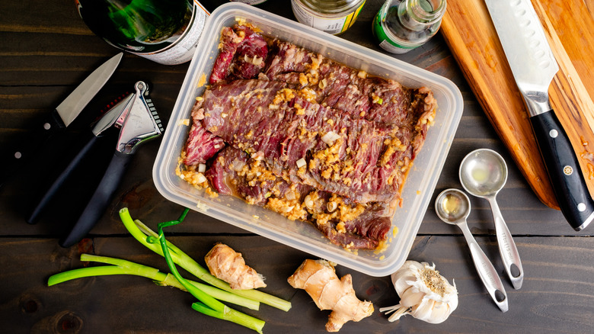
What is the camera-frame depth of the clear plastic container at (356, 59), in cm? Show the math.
Edges: (179, 89), (436, 185)
Physical size across the view: about 24.7 cm
Size in the image = sqrt((436 - 179)^2 + (185 - 89)^2) = 274 px
Focal length: about 710 px
Distance = focal length * physical size / size in the image = 710 * 24.7 / 274 = 64.0 cm
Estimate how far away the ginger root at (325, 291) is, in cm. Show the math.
Edges: (306, 259), (356, 321)
Physical size across the view: about 7.5 cm
Size in the image = sqrt((356 - 306)^2 + (321 - 259)^2) = 80 px
Distance = focal length * physical size / size in the image = 710 * 7.5 / 80 = 66.6 cm
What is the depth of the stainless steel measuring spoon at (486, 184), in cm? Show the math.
Edges: (461, 160), (523, 283)
Physical size across the view: about 12.9 cm
Size in the image = sqrt((523 - 461)^2 + (283 - 160)^2) = 138 px
Distance = focal length * physical size / size in the image = 710 * 12.9 / 138 = 66.4 cm
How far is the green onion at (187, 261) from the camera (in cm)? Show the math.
Edges: (119, 212), (288, 310)
Physical size across the view: about 18.6 cm
Size in the image = sqrt((288 - 119)^2 + (310 - 212)^2) = 195 px
Distance = focal length * physical size / size in the image = 710 * 18.6 / 195 = 67.7 cm
